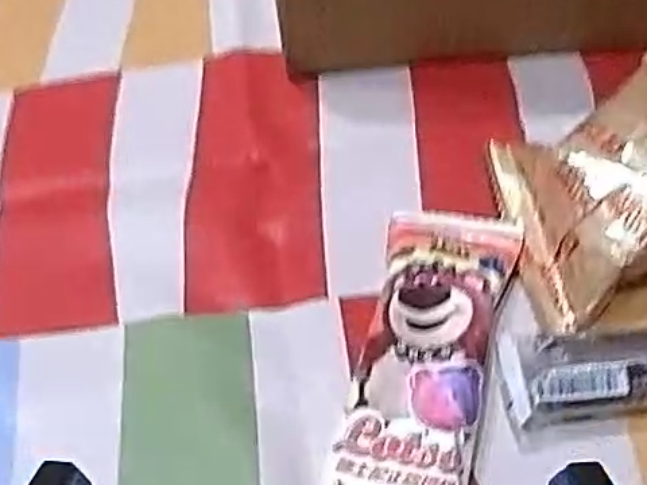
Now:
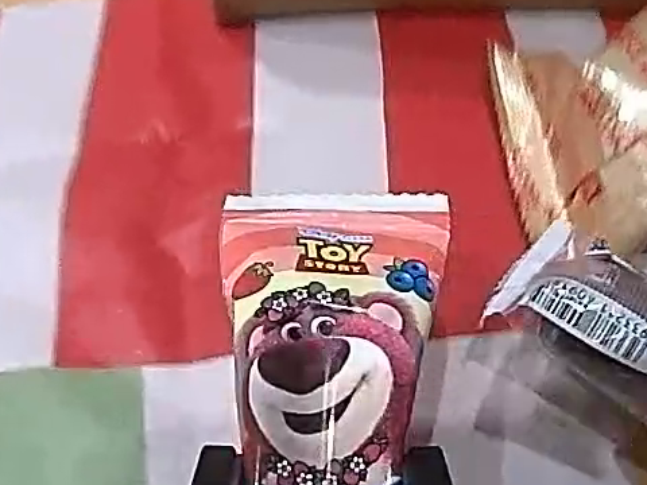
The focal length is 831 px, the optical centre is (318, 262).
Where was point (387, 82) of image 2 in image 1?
[417, 114]
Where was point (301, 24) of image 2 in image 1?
[352, 75]
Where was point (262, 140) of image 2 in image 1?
[327, 158]
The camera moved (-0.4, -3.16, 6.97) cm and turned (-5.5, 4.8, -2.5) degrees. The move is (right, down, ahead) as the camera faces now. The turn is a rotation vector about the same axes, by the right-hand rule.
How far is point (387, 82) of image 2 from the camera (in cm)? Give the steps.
Same point in image 1: (417, 114)
Lens distortion: small
With the camera's turn undone = (417, 114) rotated by (5.5, -4.8, 2.5) degrees = (356, 34)
Parallax in y = 34 - 82 = -48 px
Pixels from centre = 34 - 262 = -228 px
Depth = (focal length × move down - pixels from centre × move ahead) / parallax = (831 × (-3.16) - (-228) × 6.97) / (-48) = (-2625.96 - (-1589.16)) / (-48) = -1036.8 / (-48) = 21.6 cm
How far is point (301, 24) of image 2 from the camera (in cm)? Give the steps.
Same point in image 1: (352, 75)
Lens distortion: too large to triangulate
Depth ≈ 22.0 cm
